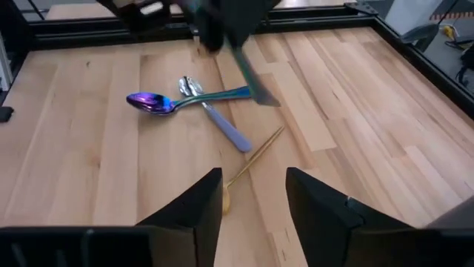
Does forward motion of 470mm put the gripper's fingertips on the far side of the point level with the lilac-handled silver utensil at (218, 122)?
A. Yes B. No
=> A. Yes
Gripper stays still; the lilac-handled silver utensil at (218, 122) moves. Left or right in the image to align?
A. right B. left
=> A. right
Judging by the camera view, is the gold spoon at (252, 160) within 100mm of the gripper's fingertips, straight-line?
A. No B. Yes
=> A. No
